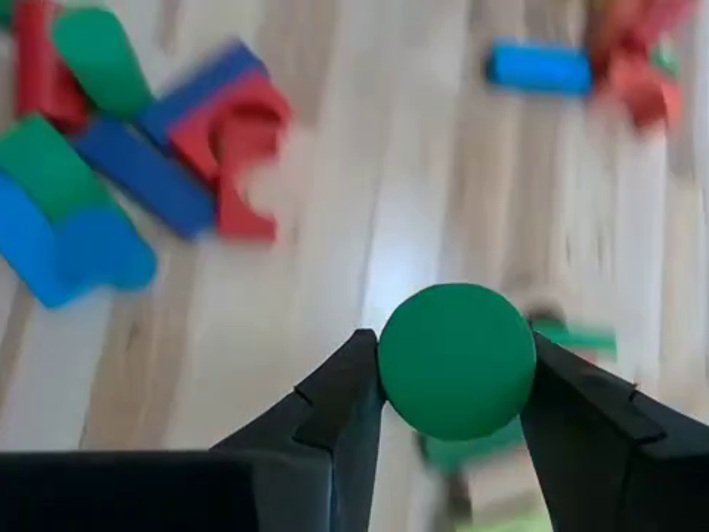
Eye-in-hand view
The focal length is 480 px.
Would a ruler show the blue cylinder as wider than 0.07m?
Answer:
no
What distance is there between the blue cylinder @ x=536, y=67 and the red curved block @ x=50, y=96?
Answer:
about 0.285m
hey which is further back, the blue cylinder or the red curved block @ x=50, y=96
Answer:
the blue cylinder
